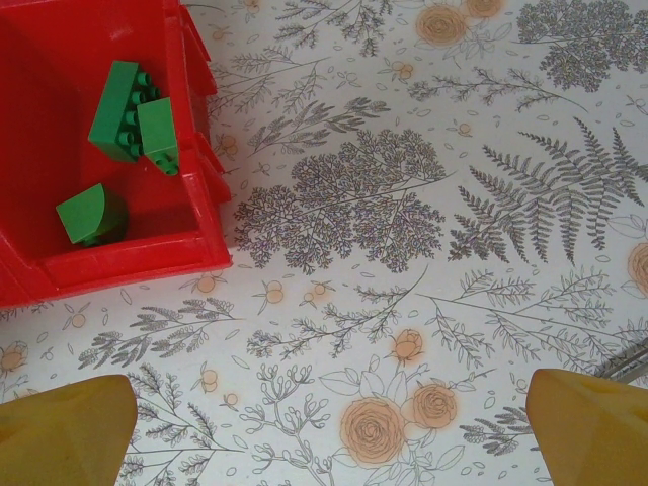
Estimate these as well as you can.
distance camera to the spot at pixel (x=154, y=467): 9 inches
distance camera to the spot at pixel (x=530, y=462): 9 inches
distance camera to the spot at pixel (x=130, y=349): 10 inches
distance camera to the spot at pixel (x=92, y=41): 10 inches
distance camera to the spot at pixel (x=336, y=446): 9 inches
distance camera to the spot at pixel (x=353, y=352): 10 inches
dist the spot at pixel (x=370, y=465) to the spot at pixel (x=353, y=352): 3 inches
